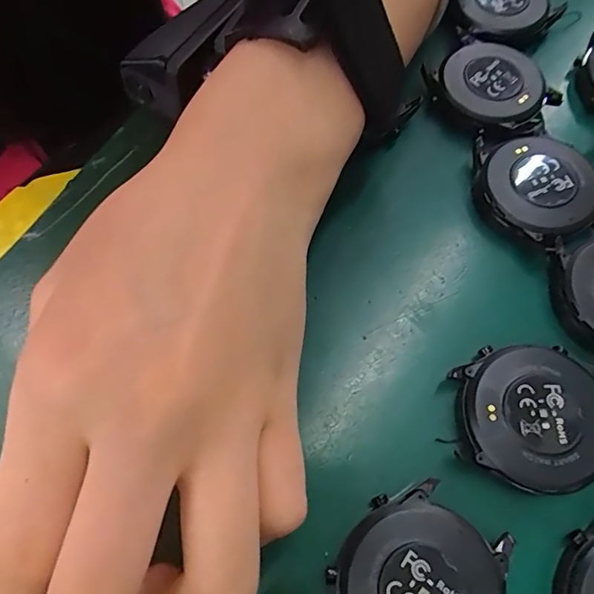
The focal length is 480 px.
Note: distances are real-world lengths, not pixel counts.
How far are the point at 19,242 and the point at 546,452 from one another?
19.6 centimetres

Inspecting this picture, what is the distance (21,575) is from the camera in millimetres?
102

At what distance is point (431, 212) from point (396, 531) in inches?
5.02

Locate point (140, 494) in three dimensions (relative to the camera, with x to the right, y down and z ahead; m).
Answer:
(-0.032, 0.040, 0.098)

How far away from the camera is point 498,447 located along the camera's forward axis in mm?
142

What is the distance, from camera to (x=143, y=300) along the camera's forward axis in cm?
10.9

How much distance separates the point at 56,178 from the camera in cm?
19.4

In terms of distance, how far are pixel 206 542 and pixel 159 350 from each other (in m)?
0.042

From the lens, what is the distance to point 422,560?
0.427 feet

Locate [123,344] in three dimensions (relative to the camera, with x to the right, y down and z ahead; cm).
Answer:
(-3.7, 1.0, 10.3)

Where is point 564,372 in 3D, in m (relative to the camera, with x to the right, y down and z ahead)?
(0.084, 0.024, 0.151)

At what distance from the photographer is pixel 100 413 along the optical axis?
3.90 inches

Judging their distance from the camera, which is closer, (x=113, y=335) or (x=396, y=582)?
(x=113, y=335)

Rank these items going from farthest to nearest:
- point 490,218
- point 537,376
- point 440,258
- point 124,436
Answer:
point 440,258 → point 490,218 → point 537,376 → point 124,436

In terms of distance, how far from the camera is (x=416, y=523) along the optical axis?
0.135 m

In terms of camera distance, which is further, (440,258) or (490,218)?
(440,258)

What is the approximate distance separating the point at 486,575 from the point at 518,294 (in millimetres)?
101

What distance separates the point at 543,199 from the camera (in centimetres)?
17.7

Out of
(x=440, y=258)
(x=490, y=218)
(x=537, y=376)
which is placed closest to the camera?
(x=537, y=376)

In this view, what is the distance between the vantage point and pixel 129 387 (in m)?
0.100

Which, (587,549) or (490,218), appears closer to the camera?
(587,549)

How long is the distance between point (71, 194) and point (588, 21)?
0.243 meters
